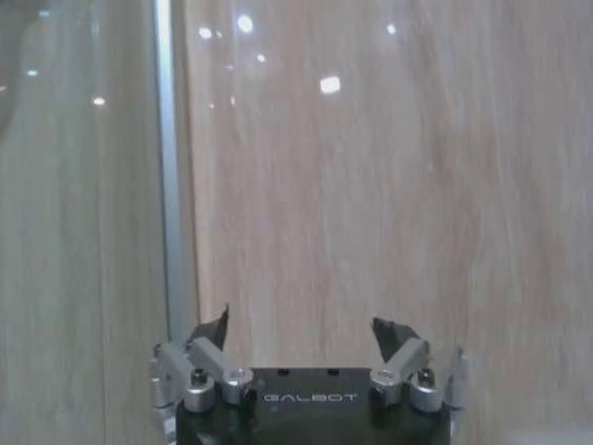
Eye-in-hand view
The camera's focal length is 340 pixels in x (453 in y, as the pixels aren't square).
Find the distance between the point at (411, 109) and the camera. 46.6 cm
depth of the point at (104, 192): 50.0 cm
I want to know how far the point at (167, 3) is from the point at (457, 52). 40.1 cm
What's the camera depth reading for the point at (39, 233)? 51.4 cm
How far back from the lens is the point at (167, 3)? 46.6 cm
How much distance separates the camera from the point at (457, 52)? 46.3 cm
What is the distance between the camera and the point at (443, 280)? 43.3 cm
